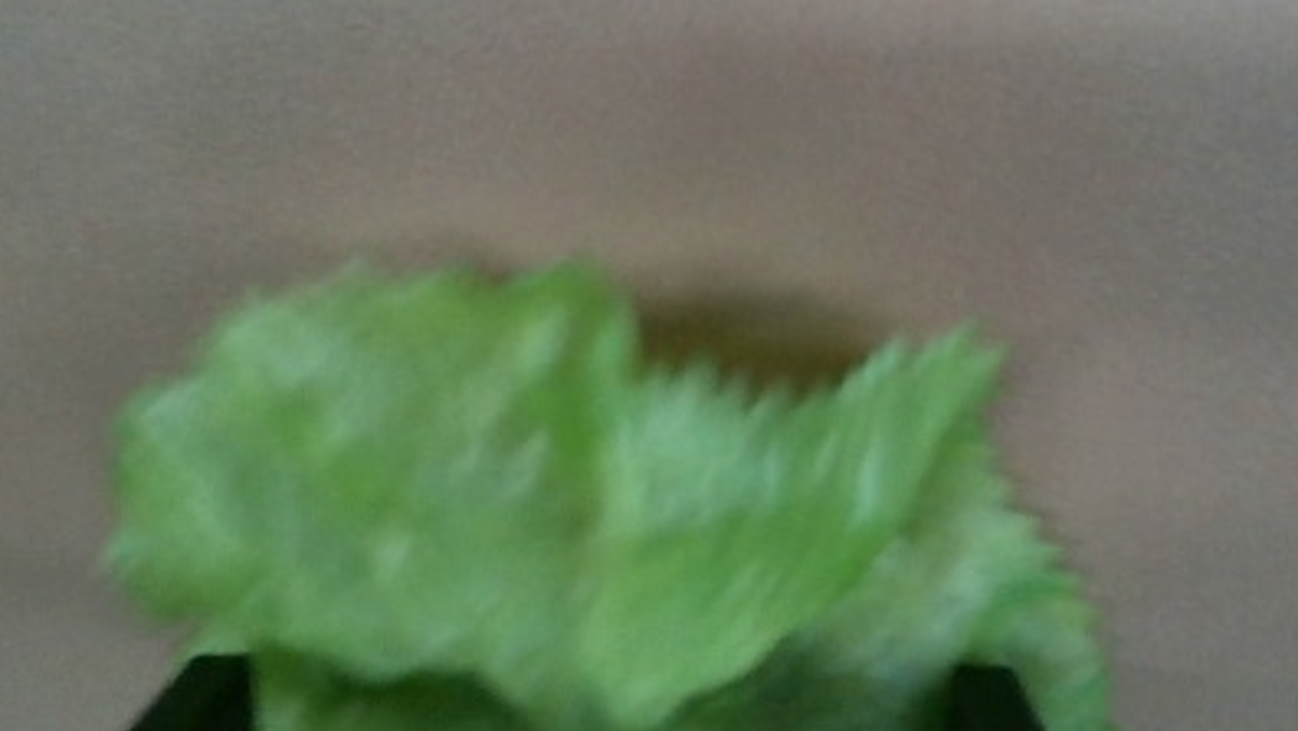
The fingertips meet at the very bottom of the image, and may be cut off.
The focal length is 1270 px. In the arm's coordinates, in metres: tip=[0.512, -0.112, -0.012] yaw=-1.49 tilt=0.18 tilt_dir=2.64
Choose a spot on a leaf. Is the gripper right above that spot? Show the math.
Leaf: at (608, 663)
Going straight down, the gripper lands at: (609, 699)
Offset right in the picture ~ 0.005 m
Offset up in the picture ~ 0.029 m
Picture right, in the arm's axes = (cos(yaw), sin(yaw)) = (cos(-1.49), sin(-1.49)) = (0.081, -0.997)
Picture up, in the arm's axes = (-sin(yaw), cos(yaw)) = (0.997, 0.081)
Move = offset right * picture right + offset up * picture up = 0.005 * (0.081, -0.997) + 0.029 * (0.997, 0.081) = (0.029, -0.003) m
Target = tip + move = (0.512, -0.112) + (0.029, -0.003) = (0.541, -0.115) m
Length of the move = sqrt(0.029**2 + (-0.003)**2) = 0.029 m
Lined up (within 0.02 m)? 0.029 >= 0.02, so no
